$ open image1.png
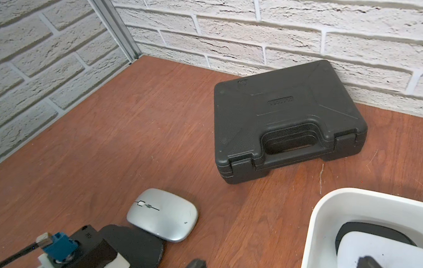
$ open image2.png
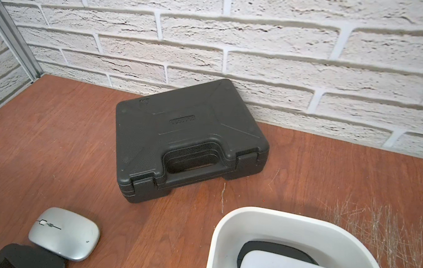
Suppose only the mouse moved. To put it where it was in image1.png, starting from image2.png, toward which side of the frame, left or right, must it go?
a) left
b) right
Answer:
b) right
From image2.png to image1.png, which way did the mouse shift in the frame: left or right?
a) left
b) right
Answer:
b) right
